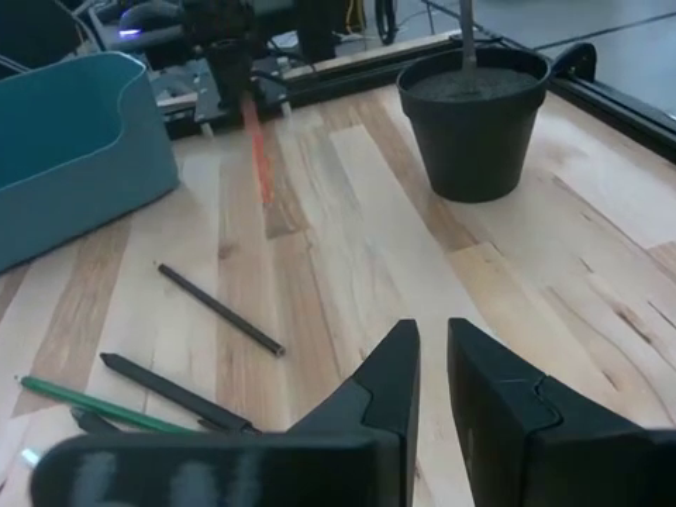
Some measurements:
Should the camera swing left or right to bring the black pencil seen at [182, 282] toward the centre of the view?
Left
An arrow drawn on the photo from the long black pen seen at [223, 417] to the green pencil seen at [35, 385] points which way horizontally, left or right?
Left
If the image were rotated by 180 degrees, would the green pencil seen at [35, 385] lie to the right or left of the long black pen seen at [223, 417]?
Right
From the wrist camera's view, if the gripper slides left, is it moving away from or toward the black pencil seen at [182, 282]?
Toward
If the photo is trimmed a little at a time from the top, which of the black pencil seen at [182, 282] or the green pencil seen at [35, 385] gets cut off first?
The black pencil
